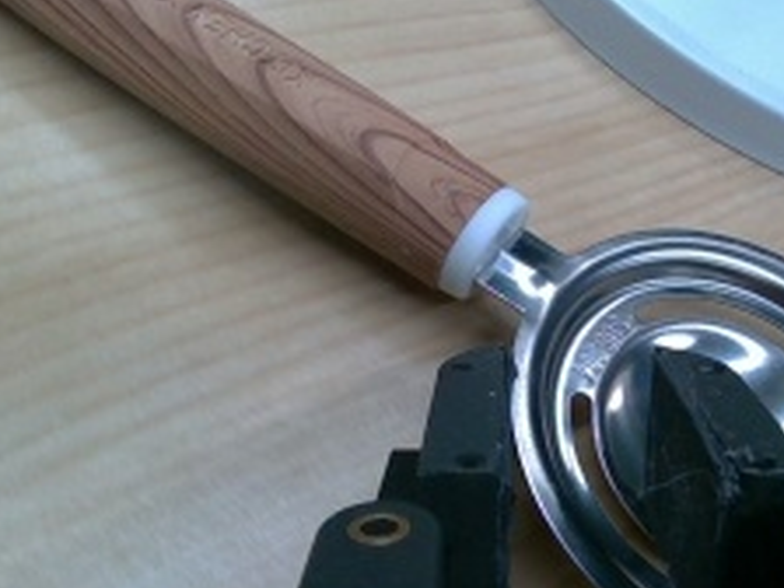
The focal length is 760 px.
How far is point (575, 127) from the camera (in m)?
0.157
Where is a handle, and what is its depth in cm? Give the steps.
Position in the image: (173, 43)
Endpoints: (221, 152), (291, 43)
Size in pixels = sqrt((291 - 221)^2 + (152 - 43)^2) = 130 px
Real size ≈ 2.0 cm
Depth = focal length * real size / size in pixels = 760 * 2.0 / 130 = 11.7 cm
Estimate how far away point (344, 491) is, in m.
0.105
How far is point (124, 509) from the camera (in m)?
0.095
